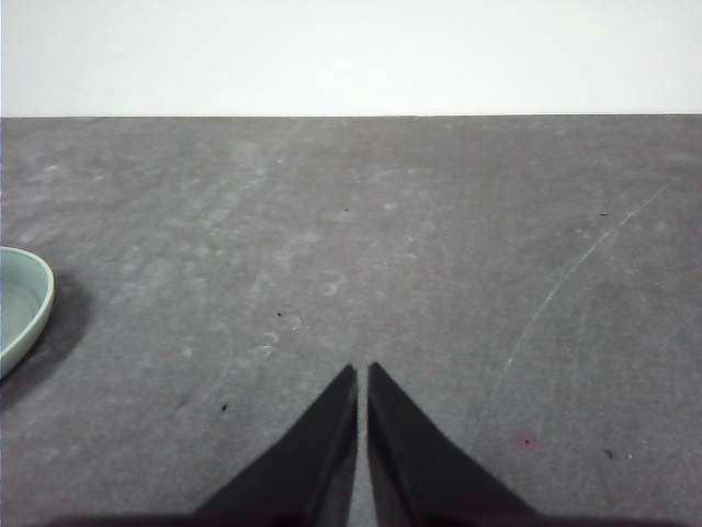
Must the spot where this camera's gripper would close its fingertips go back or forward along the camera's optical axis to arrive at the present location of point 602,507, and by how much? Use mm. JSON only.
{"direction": "forward", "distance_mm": 92}

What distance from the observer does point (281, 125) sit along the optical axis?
697 millimetres

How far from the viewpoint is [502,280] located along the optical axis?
36.1cm

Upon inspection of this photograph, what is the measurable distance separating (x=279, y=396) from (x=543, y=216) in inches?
11.41

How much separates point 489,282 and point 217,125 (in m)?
0.505

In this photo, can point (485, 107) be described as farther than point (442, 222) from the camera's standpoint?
Yes

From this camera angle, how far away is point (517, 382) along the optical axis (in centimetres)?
27.8

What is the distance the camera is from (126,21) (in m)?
0.680

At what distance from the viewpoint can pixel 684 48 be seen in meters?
0.617

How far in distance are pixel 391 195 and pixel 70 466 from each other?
344 millimetres

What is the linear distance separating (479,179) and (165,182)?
338 mm

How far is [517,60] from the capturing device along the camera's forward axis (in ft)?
2.128

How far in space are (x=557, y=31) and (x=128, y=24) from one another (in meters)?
0.570

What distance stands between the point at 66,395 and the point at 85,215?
0.823 ft

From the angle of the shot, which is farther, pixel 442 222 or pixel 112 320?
pixel 442 222

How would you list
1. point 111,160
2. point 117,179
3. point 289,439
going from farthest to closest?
point 111,160
point 117,179
point 289,439

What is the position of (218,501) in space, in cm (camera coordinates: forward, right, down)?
(7.0, -2.0, 3.4)

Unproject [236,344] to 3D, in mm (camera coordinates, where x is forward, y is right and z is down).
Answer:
(314, -78, 52)

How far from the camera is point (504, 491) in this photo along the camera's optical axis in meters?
0.071

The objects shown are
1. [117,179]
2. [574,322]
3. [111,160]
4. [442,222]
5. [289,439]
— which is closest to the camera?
[289,439]

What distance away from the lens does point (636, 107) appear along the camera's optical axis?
661mm

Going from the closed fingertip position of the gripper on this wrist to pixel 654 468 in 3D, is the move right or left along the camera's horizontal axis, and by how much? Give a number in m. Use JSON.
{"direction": "right", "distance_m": 0.136}

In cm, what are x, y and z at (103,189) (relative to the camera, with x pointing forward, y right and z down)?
(53.3, -27.4, -7.8)

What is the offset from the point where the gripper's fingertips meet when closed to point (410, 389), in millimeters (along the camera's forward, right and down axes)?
(154, 28, 42)

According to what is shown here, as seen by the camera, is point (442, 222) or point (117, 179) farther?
point (117, 179)

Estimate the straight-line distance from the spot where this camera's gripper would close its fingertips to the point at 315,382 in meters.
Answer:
0.167

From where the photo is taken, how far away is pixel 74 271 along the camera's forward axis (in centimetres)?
39.5
